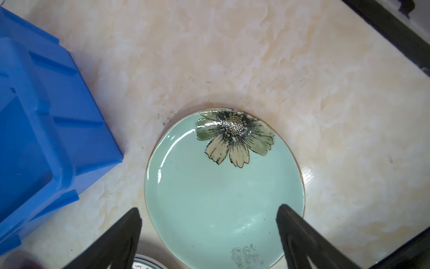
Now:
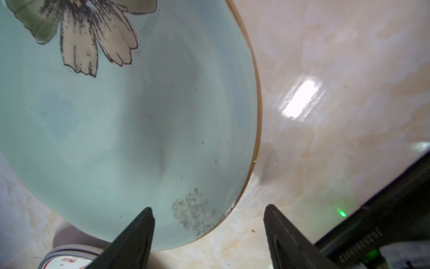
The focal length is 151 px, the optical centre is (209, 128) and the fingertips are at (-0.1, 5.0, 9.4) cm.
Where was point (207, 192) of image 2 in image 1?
[259, 249]
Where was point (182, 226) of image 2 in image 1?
[237, 266]
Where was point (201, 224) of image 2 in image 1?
[251, 268]
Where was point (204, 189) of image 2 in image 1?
[257, 247]
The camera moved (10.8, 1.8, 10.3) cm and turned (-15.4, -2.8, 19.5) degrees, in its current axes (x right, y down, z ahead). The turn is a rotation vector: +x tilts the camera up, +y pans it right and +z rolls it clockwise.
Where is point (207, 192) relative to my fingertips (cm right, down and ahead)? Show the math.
In image 1: (259, 249)
Lens distortion: small
With the camera's turn undone = (259, 249) rotated by (15.4, 2.8, -19.5) degrees = (287, 175)
Disparity in x = 287 − 207 = 80 px
Pixels from centre = 287 − 209 = 78 px
Depth = (focal length × move right − pixels from centre × move ahead) / disparity = (151 × 10.8 − 78 × 10.3) / 80 = (1630.8 − 803.4) / 80 = 827.4 / 80 = 10.3 cm
Right of the camera ≈ -0.1 cm
Down from the camera ≈ 4.1 cm
Offset = (right, down, depth) − fingertips = (-0.1, 4.1, 10.3) − (-0.1, 5.0, 9.4) = (0.0, -0.9, 0.9) cm
Between the fingers? maybe
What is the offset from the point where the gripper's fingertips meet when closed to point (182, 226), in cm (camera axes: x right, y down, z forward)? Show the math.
In image 1: (237, 266)
Lens distortion: small
With the camera's turn undone = (237, 266) rotated by (15.4, 2.8, -19.5) degrees = (271, 192)
Disparity in x = 271 − 182 = 89 px
Pixels from centre = 271 − 209 = 62 px
Depth = (focal length × move right − pixels from centre × move ahead) / disparity = (151 × 10.8 − 62 × 10.3) / 89 = (1630.8 − 638.6) / 89 = 992.2 / 89 = 11.1 cm
Right of the camera ≈ -2.0 cm
Down from the camera ≈ 6.8 cm
Offset = (right, down, depth) − fingertips = (-2.0, 6.8, 11.1) − (-0.1, 5.0, 9.4) = (-1.9, 1.8, 1.7) cm
Between the fingers? no
